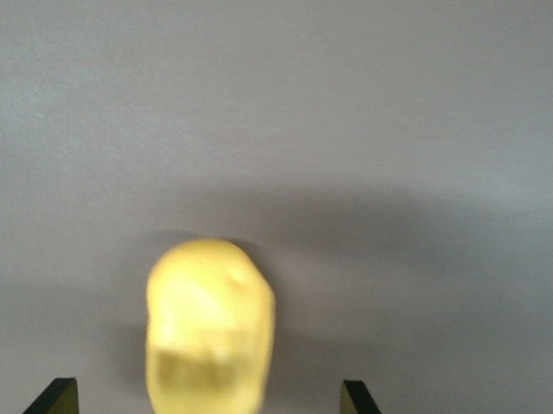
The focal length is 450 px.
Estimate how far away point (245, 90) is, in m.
0.195
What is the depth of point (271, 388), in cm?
21.4
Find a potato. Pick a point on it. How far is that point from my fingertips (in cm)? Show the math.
Where the fingertips would meet: pixel (210, 409), depth ≈ 16.4 cm
Potato: pixel (209, 344), depth ≈ 16.8 cm
Forward = object depth − fingertip depth = 16.8 − 16.4 = 0.4 cm
Right of the fingertips ≈ 0.0 cm
Down from the fingertips ≈ -2.3 cm
Total distance = √(forward² + right² + down²) = √(0.4² + 0.0² + (-2.3)²) = 2.3 cm
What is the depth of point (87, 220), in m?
0.205
